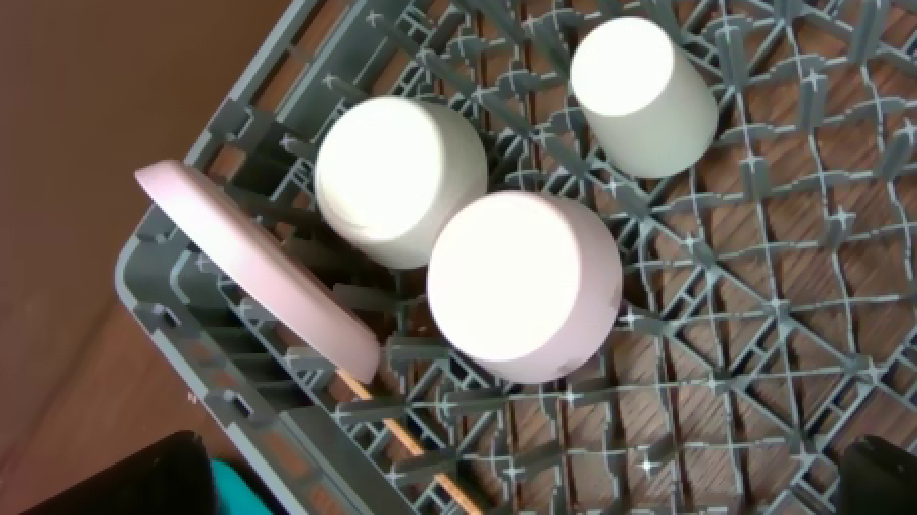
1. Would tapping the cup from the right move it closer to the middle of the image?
yes
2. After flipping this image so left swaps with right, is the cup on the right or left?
left
